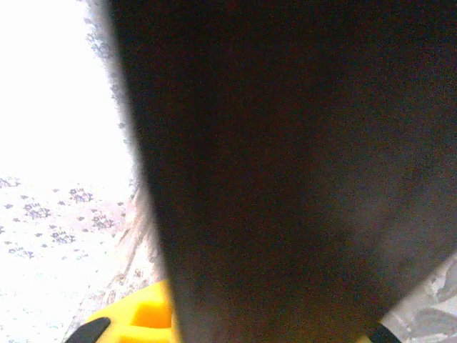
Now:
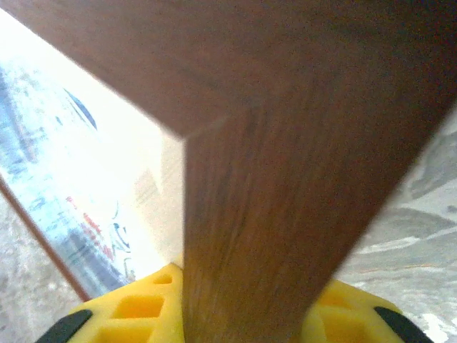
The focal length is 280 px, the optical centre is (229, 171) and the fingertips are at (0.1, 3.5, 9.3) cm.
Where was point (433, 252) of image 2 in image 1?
out of view
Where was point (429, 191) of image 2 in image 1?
[450, 297]
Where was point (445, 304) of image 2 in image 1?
out of view
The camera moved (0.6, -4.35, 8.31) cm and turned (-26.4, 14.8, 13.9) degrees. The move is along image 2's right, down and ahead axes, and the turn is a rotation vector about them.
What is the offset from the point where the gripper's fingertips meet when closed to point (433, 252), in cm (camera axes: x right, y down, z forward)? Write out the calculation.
Same point in image 1: out of view, so can't triangulate
Estimated depth ≈ 10.6 cm
Right of the camera = (x − centre x) × depth / focal length = (433 − 229) × 10.6 / 280 = 7.7 cm
Down from the camera = (y − centre y) × depth / focal length = (252 − 171) × 10.6 / 280 = 3.1 cm
Offset = (right, down, depth) − fingertips = (7.7, 3.1, 10.6) − (0.1, 3.5, 9.3) = (7.6, -0.4, 1.3) cm
Would closing now pinch that exact spot? no
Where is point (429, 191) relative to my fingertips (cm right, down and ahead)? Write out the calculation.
Same point in image 1: (450, 297)
Lens distortion: small
Corrected for the turn = (450, 297) rotated by (26.4, -14.8, -13.9) degrees = (348, 116)
Disparity in x = 348 − 429 = -81 px
Pixels from centre = 348 − 229 = 119 px
Depth = (focal length × move right − pixels from centre × move ahead) / disparity = (280 × 0.6 − 119 × 8.31) / (-81) = (168 − 988.89) / (-81) = -820.89 / (-81) = 10.1 cm
Right of the camera = (x − centre x) × depth / focal length = (429 − 229) × 10.1 / 280 = 7.2 cm
Down from the camera = (y − centre y) × depth / focal length = (191 − 171) × 10.1 / 280 = 0.7 cm
Offset = (right, down, depth) − fingertips = (7.2, 0.7, 10.1) − (0.1, 3.5, 9.3) = (7.1, -2.8, 0.8) cm
Would closing now pinch that exact spot? no
